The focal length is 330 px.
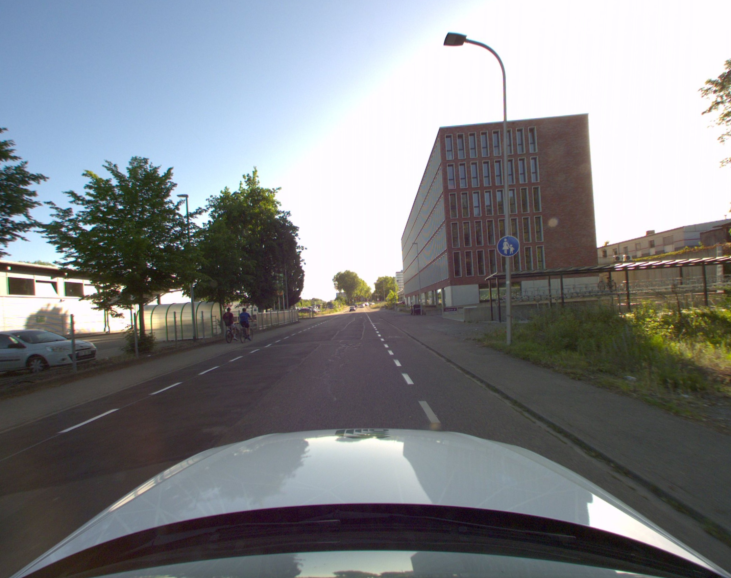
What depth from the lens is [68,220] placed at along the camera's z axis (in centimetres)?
1037

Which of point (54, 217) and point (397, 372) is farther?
point (54, 217)

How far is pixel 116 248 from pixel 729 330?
88.9 feet

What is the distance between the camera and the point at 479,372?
23.4 feet

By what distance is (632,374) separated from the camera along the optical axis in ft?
20.9

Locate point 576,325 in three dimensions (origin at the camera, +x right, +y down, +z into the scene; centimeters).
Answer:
(682, 119, 1076)

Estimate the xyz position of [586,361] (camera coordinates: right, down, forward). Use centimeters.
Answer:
(478, 156, 718)

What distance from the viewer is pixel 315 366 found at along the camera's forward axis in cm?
833

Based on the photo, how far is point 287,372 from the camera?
24.4 feet

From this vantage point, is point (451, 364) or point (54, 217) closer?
point (451, 364)

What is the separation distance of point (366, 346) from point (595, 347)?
706cm

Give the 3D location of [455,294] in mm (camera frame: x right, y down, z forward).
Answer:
(10319, 704, 38209)

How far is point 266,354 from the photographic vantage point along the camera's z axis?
36.9 feet

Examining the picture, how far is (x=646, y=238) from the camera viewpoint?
52.1m

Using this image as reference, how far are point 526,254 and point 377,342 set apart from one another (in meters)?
30.8

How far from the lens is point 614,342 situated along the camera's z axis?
8028mm

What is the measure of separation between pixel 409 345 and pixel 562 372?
606 centimetres

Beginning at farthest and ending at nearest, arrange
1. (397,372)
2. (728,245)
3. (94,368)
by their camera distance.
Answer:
1. (728,245)
2. (94,368)
3. (397,372)

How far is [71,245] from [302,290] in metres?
42.7

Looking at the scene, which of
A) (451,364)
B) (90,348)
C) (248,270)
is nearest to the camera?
(451,364)

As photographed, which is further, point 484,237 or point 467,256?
point 467,256

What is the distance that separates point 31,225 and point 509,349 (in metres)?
11.9

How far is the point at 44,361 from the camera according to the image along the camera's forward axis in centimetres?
992
